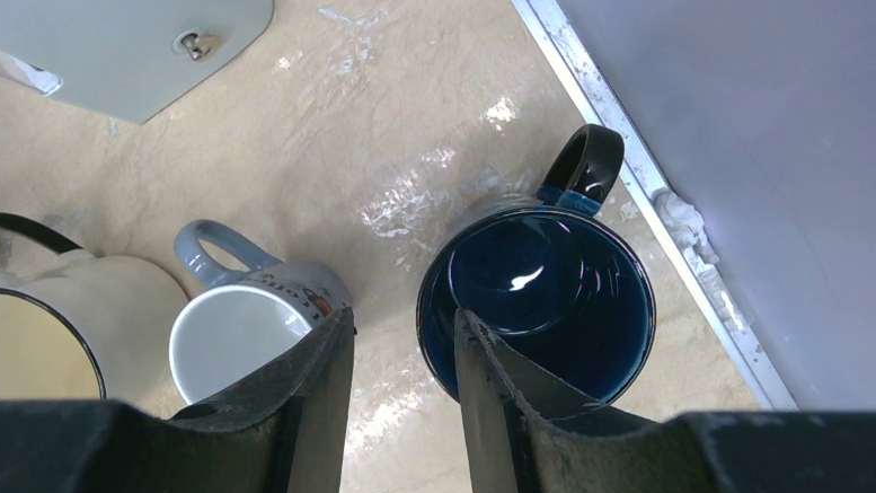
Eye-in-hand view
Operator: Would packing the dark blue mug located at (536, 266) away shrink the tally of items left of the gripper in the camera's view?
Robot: no
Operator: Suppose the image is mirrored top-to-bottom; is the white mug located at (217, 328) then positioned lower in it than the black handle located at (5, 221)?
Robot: no
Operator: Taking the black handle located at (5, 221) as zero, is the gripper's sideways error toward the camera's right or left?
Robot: right
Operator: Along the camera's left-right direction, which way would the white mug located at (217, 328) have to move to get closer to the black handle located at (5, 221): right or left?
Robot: left
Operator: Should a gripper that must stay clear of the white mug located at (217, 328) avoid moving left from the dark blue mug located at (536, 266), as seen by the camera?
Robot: yes
